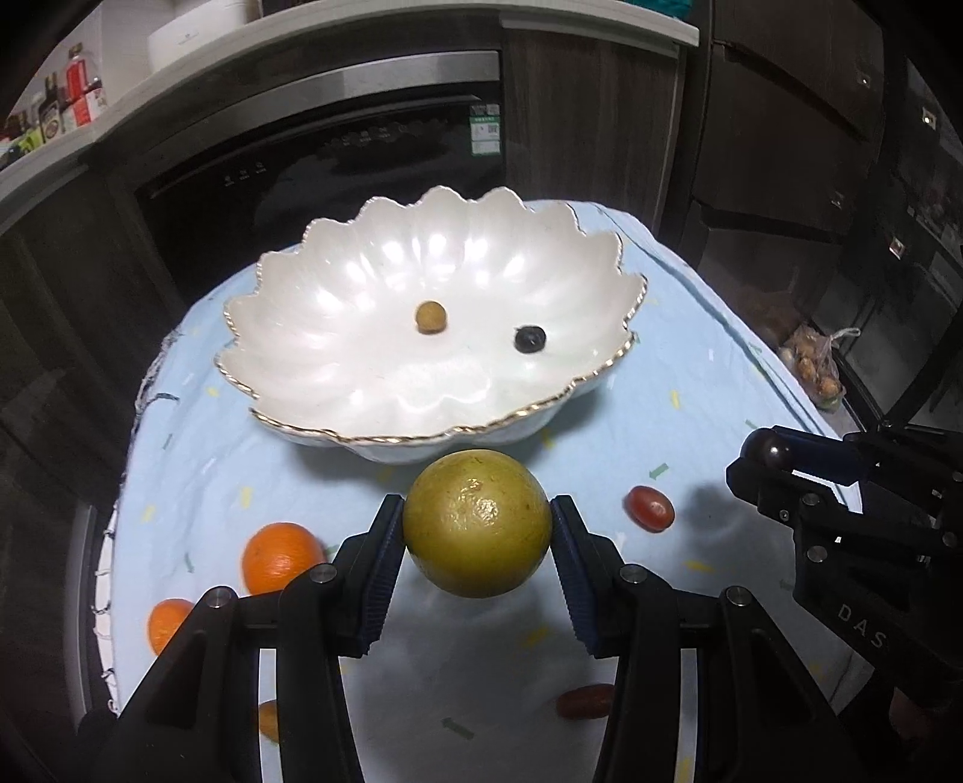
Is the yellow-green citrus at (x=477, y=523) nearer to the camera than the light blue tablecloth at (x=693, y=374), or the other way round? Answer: yellow-green citrus
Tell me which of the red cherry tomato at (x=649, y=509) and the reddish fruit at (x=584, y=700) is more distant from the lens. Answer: red cherry tomato
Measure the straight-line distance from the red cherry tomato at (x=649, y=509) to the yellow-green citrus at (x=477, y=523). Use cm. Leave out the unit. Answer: 12.0
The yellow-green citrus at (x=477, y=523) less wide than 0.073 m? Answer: Yes.
